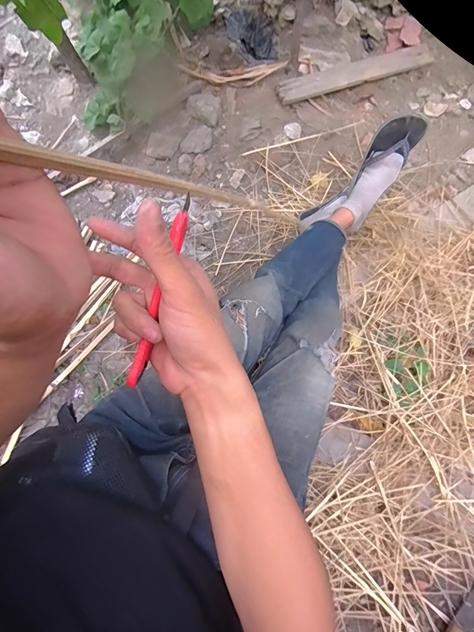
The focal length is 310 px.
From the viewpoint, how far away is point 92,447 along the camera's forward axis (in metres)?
0.370

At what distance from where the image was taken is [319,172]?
1058mm

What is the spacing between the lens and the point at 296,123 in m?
1.099

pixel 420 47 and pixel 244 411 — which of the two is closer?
pixel 244 411

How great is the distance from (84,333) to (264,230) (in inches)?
24.37

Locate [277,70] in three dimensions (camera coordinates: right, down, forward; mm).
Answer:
(150, -904, 1158)

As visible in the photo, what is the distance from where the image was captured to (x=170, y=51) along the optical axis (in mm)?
1099

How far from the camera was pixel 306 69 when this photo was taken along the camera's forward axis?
1.129 meters

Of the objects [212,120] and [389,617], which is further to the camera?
[212,120]

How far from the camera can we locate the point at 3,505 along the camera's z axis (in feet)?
1.060

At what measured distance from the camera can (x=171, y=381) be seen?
242 mm

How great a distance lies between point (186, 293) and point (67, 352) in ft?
2.433

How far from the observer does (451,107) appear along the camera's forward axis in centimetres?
109.1

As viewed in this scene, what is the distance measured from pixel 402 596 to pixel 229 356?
0.695 meters

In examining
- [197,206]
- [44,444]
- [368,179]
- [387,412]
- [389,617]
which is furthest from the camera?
[197,206]

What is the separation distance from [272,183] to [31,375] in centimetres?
102.5

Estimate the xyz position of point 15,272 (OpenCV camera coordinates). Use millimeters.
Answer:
(-91, -18, 130)

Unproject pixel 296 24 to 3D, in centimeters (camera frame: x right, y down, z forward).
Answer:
(19.0, -93.0, 100.1)

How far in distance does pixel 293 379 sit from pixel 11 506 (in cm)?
40.6

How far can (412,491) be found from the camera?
65.9 cm

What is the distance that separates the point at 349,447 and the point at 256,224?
0.695 m

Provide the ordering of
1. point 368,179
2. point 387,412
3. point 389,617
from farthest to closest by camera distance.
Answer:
point 368,179, point 387,412, point 389,617

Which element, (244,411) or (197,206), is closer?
(244,411)
